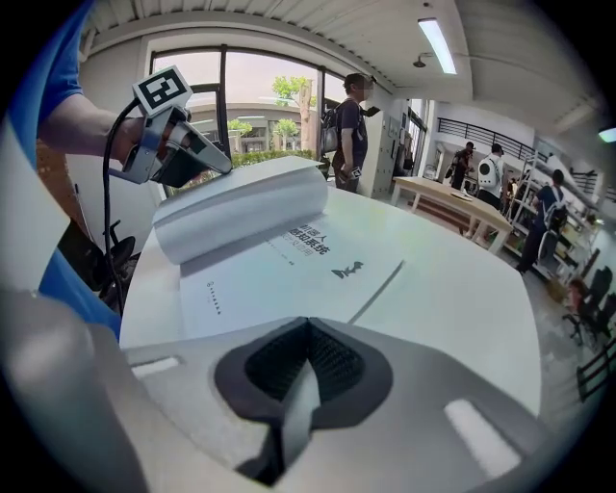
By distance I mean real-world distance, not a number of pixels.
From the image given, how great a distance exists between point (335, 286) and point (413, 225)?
0.866 feet

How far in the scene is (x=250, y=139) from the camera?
6.128ft

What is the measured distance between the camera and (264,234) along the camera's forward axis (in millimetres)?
234

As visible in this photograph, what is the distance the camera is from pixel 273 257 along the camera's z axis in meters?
0.188

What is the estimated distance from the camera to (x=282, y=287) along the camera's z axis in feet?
0.494

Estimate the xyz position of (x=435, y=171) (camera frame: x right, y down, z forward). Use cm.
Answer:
(636.7, -381.0, 541.2)

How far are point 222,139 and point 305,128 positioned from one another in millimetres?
1544

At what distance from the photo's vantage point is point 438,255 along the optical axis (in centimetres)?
20.3

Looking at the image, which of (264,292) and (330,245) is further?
(330,245)

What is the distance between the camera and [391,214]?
33.3cm

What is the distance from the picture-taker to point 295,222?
26.6 cm

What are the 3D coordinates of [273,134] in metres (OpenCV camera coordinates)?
(-0.578, -1.889, 2.025)

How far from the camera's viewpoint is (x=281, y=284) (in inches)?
6.05

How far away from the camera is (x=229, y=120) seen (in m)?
1.549

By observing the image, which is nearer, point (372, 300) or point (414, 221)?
point (372, 300)

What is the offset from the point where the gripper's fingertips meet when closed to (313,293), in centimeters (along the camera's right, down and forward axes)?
(1.2, -0.6, 3.9)

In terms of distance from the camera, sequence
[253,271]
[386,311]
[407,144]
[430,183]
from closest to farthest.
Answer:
[386,311]
[253,271]
[430,183]
[407,144]

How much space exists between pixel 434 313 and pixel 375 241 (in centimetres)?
13.9

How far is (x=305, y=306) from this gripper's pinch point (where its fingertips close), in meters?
0.026

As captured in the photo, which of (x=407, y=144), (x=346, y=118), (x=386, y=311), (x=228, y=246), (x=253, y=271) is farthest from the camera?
(x=407, y=144)

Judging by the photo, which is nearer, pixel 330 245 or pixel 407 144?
pixel 330 245

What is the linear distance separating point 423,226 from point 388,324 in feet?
0.939

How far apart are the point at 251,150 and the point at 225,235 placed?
8.122ft

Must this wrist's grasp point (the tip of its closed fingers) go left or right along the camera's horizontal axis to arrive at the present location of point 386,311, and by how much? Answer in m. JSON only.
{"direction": "right", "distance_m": 0.085}

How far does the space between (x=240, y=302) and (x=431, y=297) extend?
21.6 centimetres

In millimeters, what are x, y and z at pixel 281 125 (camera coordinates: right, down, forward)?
(-456, -2059, 2005)
